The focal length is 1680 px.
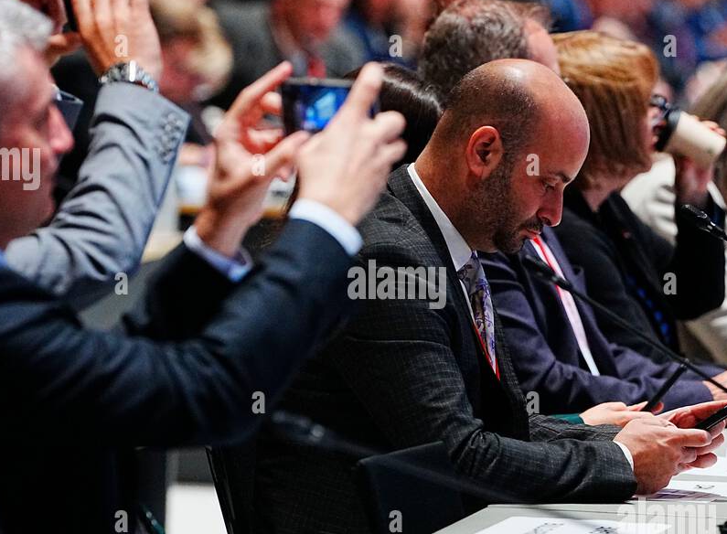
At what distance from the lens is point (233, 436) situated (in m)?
1.71

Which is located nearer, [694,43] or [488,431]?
[488,431]

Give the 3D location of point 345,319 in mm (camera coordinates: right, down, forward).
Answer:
(-20, 58, 1865)

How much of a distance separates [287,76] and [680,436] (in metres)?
0.83

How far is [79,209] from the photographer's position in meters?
2.24

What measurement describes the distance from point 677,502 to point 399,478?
45cm

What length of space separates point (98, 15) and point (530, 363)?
1048 mm

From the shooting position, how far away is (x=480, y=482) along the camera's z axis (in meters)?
2.36

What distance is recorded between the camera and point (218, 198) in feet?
5.73

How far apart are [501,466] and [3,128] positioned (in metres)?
0.93

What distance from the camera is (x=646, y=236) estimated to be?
367cm

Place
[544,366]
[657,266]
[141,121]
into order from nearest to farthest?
[141,121] → [544,366] → [657,266]

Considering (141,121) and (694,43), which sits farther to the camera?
(694,43)

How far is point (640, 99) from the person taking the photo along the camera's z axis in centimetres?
335

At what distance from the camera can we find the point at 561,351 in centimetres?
315

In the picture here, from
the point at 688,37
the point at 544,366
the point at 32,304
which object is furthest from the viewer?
the point at 688,37

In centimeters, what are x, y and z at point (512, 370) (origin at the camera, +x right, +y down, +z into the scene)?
(23, 16, 262)

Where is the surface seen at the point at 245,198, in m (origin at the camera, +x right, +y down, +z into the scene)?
(-0.12, -0.07, 1.75)

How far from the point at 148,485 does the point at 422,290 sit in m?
1.50

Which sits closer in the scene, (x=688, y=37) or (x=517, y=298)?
(x=517, y=298)

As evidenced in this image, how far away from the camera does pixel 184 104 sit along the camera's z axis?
6.25m

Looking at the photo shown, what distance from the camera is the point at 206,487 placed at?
17.8ft

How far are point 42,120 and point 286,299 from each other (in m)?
0.35
